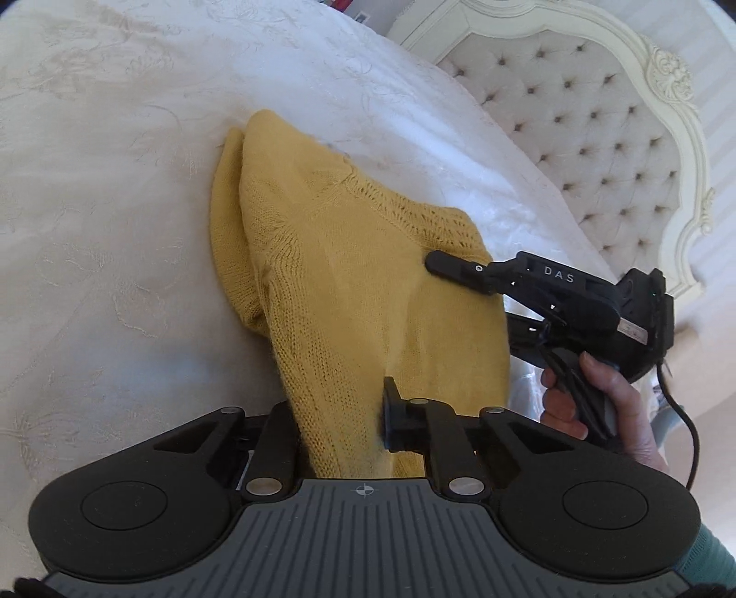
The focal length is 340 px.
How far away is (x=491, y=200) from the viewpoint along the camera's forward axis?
0.508 metres

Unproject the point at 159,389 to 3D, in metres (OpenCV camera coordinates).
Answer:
(-0.075, 0.030, 0.105)

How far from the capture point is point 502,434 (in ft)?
0.260

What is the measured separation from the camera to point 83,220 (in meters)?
0.108

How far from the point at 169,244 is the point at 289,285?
0.211 feet

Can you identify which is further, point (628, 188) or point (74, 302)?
point (628, 188)

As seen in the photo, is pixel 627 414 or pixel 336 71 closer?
pixel 627 414

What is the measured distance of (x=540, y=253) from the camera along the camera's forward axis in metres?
0.579

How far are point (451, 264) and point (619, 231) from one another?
1.349 m

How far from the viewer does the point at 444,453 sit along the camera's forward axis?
0.235 feet

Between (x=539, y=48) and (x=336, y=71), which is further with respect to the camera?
(x=539, y=48)

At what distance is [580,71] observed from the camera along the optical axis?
865 millimetres

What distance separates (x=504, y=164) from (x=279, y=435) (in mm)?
861

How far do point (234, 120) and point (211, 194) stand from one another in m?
0.085

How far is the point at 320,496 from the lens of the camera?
5.8 cm

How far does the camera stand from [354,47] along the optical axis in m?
0.502

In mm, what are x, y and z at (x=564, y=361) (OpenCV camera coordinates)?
(129, 35, 193)
